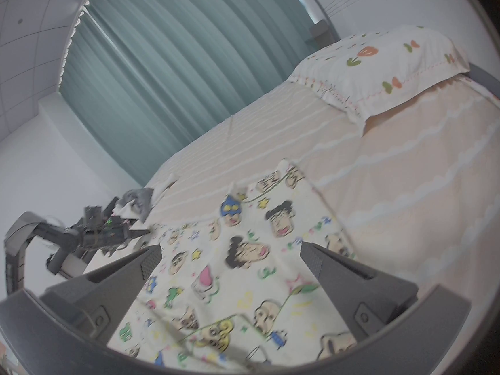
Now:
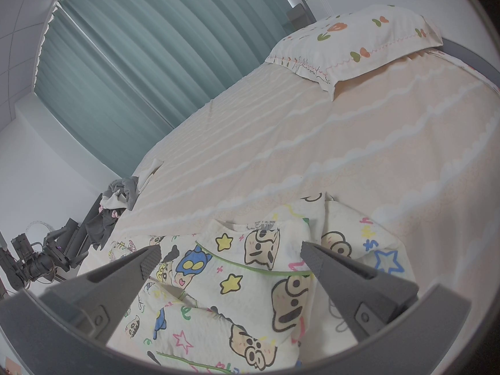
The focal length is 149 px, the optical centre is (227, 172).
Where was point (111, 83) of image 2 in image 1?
[134, 92]
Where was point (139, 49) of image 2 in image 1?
[162, 60]
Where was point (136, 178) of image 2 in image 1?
[150, 190]
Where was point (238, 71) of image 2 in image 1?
[259, 87]
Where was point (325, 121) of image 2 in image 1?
[354, 162]
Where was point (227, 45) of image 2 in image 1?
[249, 61]
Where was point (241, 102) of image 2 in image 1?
[263, 123]
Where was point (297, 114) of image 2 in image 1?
[323, 148]
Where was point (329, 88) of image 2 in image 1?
[358, 121]
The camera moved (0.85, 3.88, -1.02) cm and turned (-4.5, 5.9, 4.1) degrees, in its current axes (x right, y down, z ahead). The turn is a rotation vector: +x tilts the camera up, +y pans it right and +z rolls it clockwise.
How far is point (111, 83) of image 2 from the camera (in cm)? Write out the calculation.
Match in image 1: (134, 92)
Lens distortion: too large to triangulate
Depth by eye: about 124.4 cm
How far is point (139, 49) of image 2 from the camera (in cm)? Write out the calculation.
Match in image 1: (162, 60)
Lens distortion: too large to triangulate
Depth by eye: about 103.6 cm
